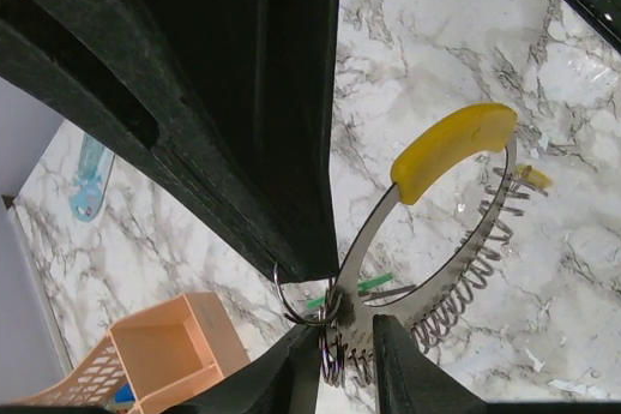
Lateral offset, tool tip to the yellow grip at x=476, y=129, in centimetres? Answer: 4.2 cm to the right.
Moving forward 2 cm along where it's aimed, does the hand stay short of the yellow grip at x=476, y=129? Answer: Yes.
